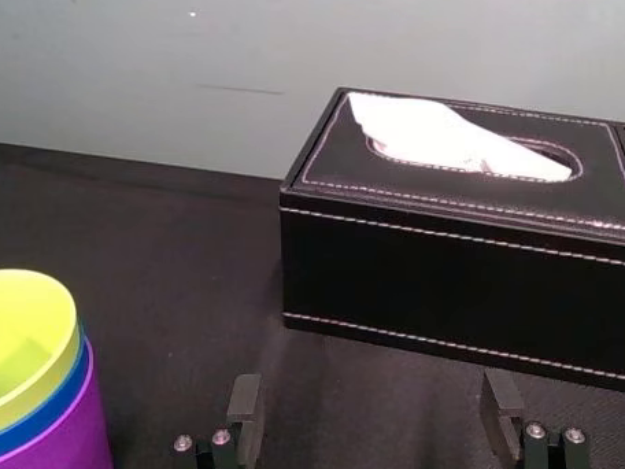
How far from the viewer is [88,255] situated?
363mm

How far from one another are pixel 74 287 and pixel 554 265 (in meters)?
0.276

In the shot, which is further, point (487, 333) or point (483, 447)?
point (487, 333)

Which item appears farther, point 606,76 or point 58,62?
point 58,62

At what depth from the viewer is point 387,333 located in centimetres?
29.5

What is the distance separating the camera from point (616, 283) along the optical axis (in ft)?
0.771

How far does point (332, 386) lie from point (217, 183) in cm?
20.8

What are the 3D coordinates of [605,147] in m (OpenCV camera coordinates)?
(0.162, -0.048, 0.289)

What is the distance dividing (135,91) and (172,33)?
0.348ft

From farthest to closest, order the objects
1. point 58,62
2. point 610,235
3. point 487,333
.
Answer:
point 58,62, point 487,333, point 610,235

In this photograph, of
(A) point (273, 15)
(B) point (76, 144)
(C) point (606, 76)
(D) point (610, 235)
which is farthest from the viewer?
(B) point (76, 144)

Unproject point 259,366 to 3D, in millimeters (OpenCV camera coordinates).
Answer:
(-28, 71, 293)

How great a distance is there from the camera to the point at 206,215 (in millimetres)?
397

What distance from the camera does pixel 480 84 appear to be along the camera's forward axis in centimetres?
59.4

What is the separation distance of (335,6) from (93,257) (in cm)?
38.5

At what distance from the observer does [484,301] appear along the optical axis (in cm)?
26.2

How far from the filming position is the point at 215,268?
0.354 meters

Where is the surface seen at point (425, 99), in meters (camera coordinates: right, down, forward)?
(0.063, -0.075, 0.294)

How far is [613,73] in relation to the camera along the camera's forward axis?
549 mm

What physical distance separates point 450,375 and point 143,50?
0.574 meters

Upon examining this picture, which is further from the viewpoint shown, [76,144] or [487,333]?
[76,144]

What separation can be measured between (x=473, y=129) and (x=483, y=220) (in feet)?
0.199

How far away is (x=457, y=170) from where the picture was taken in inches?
10.62
